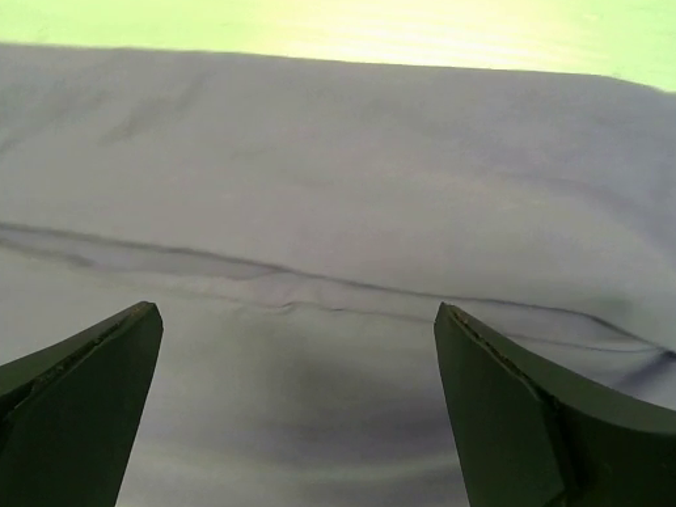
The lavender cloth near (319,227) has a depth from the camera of twenty-two centimetres.
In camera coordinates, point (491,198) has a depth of twenty-one centimetres.
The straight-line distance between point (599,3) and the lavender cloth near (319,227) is fourteen centimetres.
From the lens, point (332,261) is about twenty-two centimetres away.
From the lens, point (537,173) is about twenty-one centimetres away.
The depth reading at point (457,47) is twenty-one centimetres.
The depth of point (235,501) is twenty-four centimetres.
